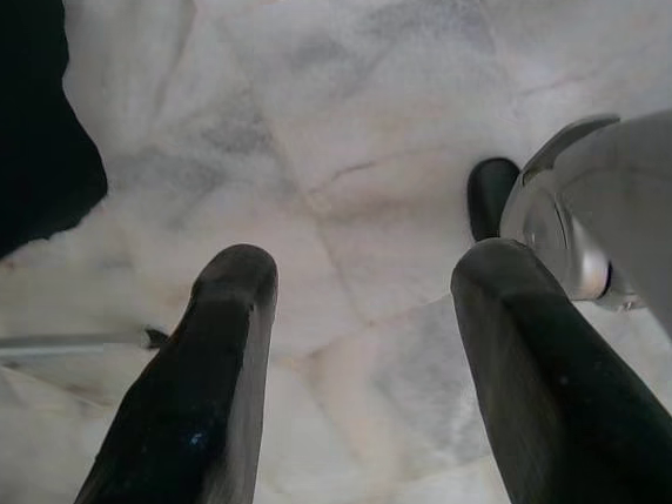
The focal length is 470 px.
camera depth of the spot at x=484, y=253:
9.4 centimeters
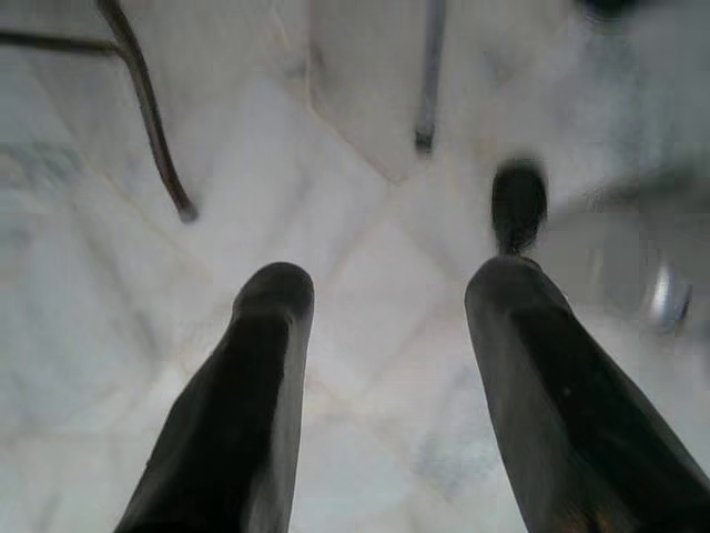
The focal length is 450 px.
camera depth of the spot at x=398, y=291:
61.3 centimeters
